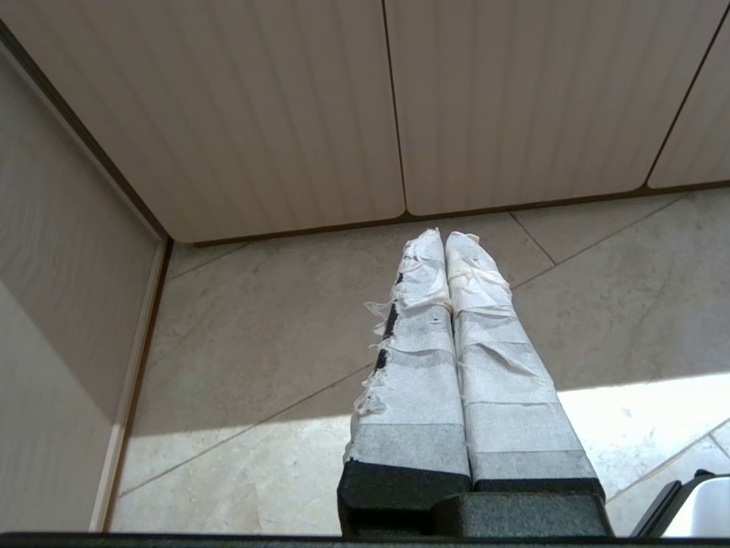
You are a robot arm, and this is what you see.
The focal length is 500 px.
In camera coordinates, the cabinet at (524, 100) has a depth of 27 in.
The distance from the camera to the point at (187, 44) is 23 in.
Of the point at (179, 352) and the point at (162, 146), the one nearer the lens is the point at (162, 146).
